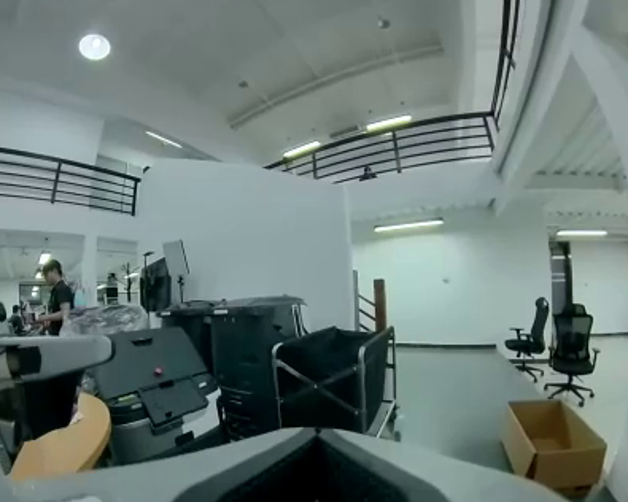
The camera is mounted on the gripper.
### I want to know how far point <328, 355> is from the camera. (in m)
~1.08 m.

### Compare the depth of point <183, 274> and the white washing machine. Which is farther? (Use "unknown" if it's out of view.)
unknown

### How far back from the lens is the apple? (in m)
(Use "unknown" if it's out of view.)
unknown

